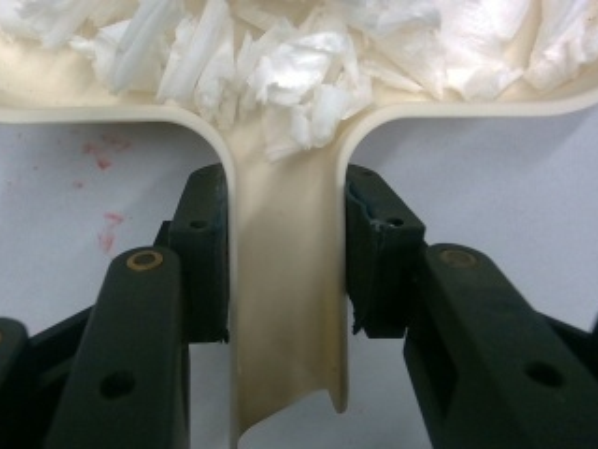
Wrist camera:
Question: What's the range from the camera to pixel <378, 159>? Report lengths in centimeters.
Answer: 11.7 centimeters.

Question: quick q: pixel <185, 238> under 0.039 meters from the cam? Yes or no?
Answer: no

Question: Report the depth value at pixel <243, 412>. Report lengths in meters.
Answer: Estimated at 0.106 meters.

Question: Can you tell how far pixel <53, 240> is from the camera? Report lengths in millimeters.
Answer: Approximately 110 millimeters.

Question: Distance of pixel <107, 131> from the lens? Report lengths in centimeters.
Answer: That's 10.6 centimeters.

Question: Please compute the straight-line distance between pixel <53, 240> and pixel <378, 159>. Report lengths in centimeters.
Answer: I get 9.6 centimeters.

